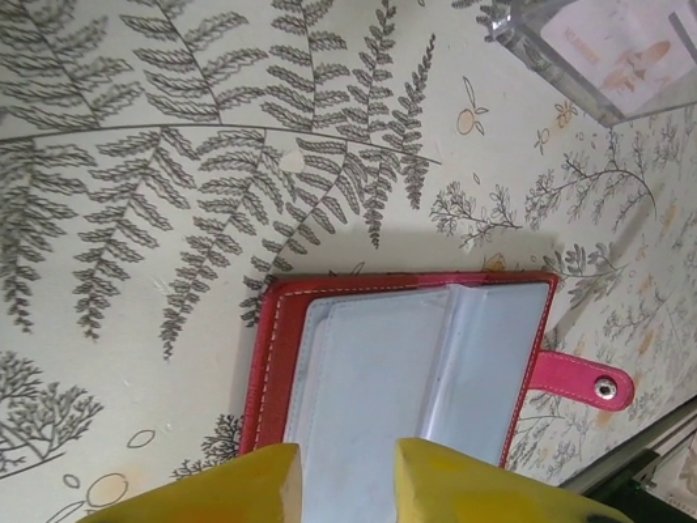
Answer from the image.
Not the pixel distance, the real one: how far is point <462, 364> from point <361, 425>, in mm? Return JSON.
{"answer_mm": 52}
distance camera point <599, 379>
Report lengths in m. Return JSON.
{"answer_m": 0.242}
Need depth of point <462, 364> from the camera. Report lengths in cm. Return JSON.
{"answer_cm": 19.1}
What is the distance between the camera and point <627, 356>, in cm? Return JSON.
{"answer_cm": 36.2}
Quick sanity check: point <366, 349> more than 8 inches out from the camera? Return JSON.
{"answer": false}
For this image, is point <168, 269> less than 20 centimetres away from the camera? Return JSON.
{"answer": true}
